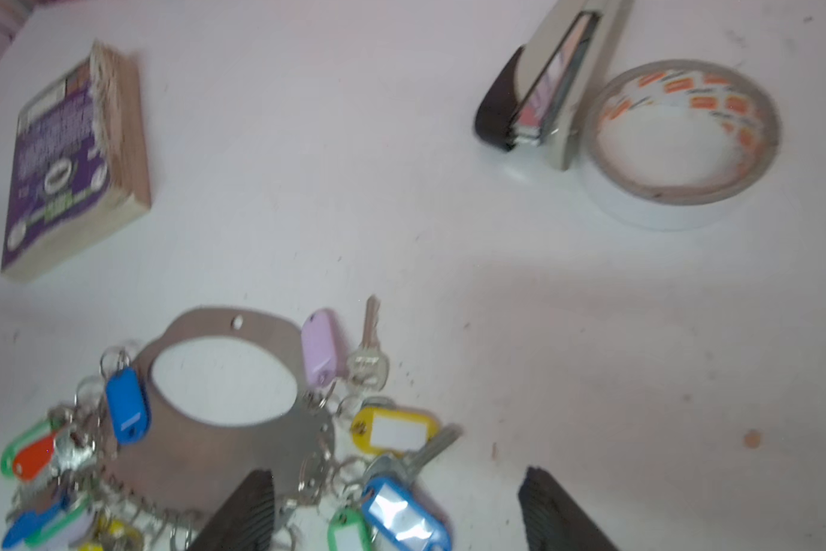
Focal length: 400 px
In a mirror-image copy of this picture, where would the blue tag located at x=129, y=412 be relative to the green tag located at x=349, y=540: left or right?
Right.

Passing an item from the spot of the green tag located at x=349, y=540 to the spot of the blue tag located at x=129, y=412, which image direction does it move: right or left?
Left.

